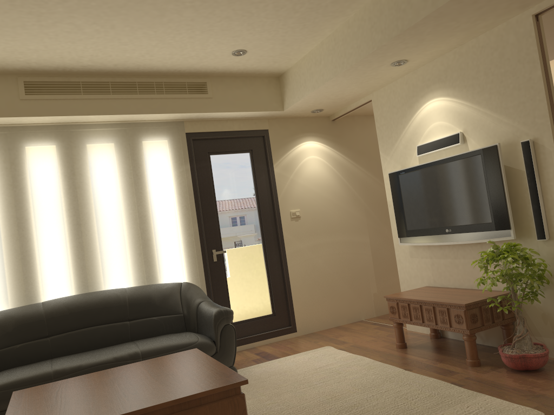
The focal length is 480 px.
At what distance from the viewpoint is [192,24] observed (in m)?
3.87

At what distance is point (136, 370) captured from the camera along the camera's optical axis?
3097mm

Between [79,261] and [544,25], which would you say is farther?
[79,261]

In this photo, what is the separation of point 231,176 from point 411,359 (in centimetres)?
275

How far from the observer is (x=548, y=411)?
109 inches

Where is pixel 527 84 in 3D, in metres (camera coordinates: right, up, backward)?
(1.88, 0.93, -3.59)

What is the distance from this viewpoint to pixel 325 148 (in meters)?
6.03

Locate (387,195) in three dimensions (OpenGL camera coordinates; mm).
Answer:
(1201, 132, -5210)

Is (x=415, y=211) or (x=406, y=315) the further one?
(x=415, y=211)

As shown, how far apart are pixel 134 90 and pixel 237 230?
1.87 m

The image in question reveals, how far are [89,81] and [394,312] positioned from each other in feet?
12.0

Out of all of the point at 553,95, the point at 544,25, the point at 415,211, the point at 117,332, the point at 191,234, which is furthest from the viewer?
the point at 191,234

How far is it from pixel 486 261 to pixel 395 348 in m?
1.35

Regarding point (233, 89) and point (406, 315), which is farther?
point (233, 89)

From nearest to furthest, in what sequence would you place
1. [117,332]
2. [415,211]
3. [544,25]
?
[544,25], [117,332], [415,211]

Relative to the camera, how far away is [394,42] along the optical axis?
382 centimetres

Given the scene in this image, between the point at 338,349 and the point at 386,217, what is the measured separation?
2.19m

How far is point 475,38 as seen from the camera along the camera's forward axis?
397 centimetres

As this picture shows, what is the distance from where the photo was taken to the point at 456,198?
4185 millimetres

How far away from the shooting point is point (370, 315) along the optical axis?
6.05 meters

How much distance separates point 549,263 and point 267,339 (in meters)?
3.03

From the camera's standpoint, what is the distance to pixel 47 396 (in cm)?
278

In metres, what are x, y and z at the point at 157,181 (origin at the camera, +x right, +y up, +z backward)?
(-1.27, 0.28, -5.09)
